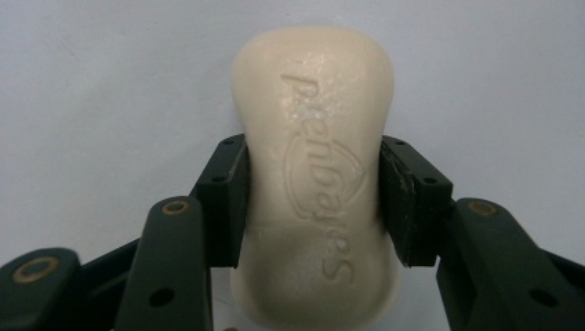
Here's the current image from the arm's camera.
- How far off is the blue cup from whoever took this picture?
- This image doesn't seem to have a blue cup in it.
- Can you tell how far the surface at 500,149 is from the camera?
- Approximately 11.7 centimeters
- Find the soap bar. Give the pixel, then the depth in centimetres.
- 315,181, 8.4 centimeters
